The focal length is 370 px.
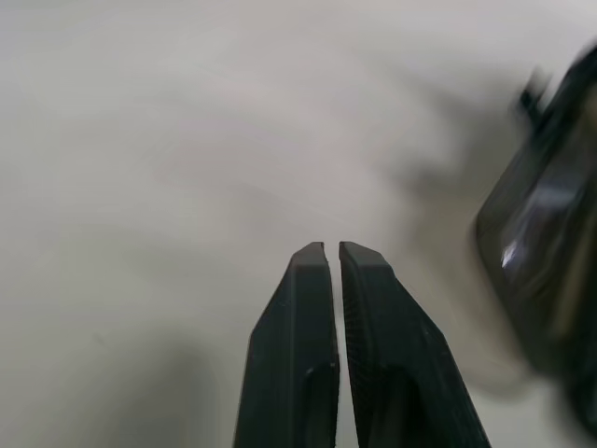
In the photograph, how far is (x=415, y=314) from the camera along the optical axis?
0.219ft

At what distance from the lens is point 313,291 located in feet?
0.23

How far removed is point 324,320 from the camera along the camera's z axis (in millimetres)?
64

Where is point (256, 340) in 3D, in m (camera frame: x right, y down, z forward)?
(-0.008, 0.021, 0.066)

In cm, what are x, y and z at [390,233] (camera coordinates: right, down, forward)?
(4.2, 0.4, 16.9)

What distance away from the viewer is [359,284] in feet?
0.24

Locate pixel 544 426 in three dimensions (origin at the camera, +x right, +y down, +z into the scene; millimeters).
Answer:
(90, 74, 132)

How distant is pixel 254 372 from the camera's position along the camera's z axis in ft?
0.20

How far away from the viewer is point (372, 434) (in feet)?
0.21

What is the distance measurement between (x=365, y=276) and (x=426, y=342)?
0.02 m

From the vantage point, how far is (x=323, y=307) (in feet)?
0.22

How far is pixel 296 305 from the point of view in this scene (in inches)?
2.67

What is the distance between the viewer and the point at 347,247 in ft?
0.28
